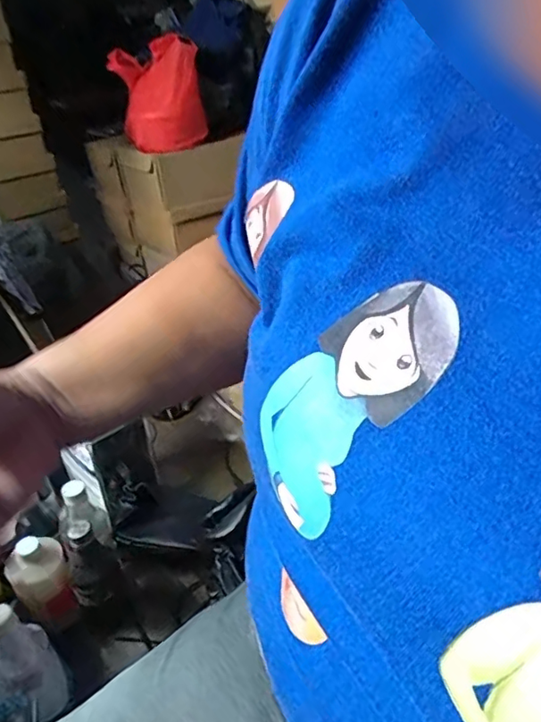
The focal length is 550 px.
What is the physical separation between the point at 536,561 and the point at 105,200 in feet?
4.14

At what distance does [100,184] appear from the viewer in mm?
1227

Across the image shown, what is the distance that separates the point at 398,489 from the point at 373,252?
0.266 feet

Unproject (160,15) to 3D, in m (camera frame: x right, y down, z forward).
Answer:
(-0.457, -1.431, 2.298)

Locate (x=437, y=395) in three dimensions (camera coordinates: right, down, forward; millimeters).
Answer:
(47, 10, 155)

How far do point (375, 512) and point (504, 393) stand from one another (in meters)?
0.05

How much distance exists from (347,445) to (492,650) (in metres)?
0.06

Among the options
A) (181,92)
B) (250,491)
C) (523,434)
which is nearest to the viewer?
(523,434)

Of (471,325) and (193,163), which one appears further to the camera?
(193,163)

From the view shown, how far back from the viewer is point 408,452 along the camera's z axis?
0.498 ft

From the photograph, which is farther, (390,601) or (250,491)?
(250,491)

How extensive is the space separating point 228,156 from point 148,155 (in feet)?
0.58

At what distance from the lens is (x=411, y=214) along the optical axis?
0.598 ft

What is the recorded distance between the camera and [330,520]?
6.49 inches

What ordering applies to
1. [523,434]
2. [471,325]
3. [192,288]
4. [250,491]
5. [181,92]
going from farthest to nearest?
[181,92] → [250,491] → [192,288] → [471,325] → [523,434]

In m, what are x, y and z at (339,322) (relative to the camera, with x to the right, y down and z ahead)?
(0.023, -0.013, 0.186)

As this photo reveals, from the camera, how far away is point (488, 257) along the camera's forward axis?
16.3 cm

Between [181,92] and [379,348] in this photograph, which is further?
[181,92]

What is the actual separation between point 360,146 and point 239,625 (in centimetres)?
26.4

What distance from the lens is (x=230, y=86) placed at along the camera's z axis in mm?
1076

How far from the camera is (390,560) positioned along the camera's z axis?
0.14 m

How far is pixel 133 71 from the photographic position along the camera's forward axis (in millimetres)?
1050

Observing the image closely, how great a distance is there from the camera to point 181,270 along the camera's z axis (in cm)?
39.6
